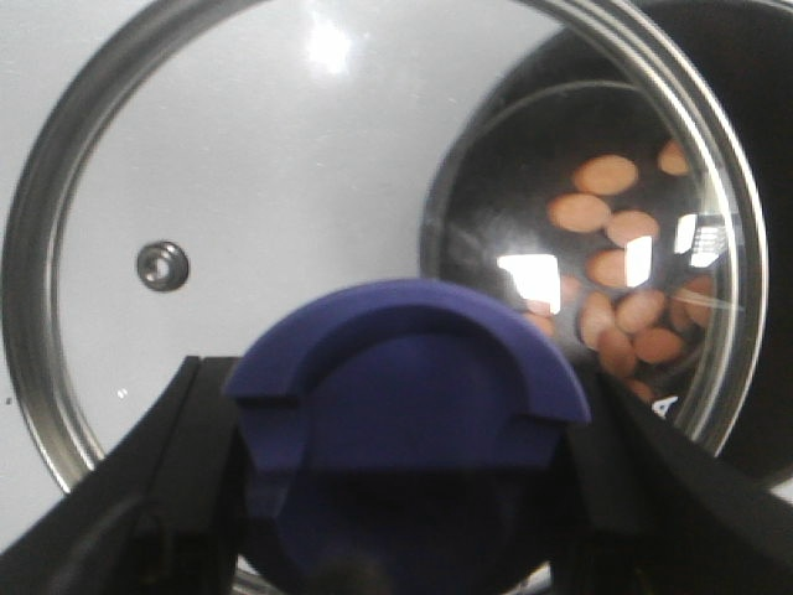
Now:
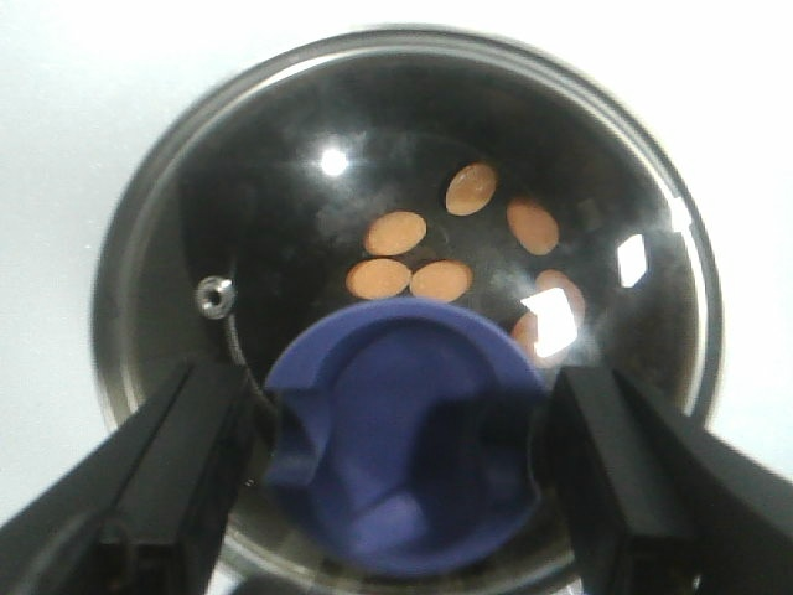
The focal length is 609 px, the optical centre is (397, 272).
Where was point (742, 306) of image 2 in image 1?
out of view
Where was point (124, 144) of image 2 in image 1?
[383, 38]
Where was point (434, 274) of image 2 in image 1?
[624, 222]
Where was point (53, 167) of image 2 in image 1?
[315, 43]
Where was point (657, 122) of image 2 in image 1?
out of view
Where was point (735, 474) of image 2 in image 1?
on the gripper
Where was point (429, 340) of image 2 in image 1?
moved
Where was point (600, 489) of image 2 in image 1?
on the gripper
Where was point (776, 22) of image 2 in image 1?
out of view
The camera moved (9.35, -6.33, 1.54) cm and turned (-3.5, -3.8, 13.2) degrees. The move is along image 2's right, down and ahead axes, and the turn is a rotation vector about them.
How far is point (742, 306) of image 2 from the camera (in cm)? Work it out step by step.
Same point in image 1: out of view, so can't triangulate
Estimated depth ≈ 26.1 cm
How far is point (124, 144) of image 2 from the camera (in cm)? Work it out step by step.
Same point in image 1: (383, 38)
Lens distortion: small
Without the rotation = (383, 38) rotated by (3.5, 3.8, -13.2) degrees = (365, 0)
Disparity in x = 365 − 124 = 241 px
Pixels from centre = 365 − 397 = -32 px
Depth = (focal length × move right − pixels from centre × move ahead) ÷ disparity = (609 × 9.35 − (-32) × 1.54) ÷ 241 = (5694.15 − (-49.28)) ÷ 241 = 5743.43 ÷ 241 = 23.8 cm
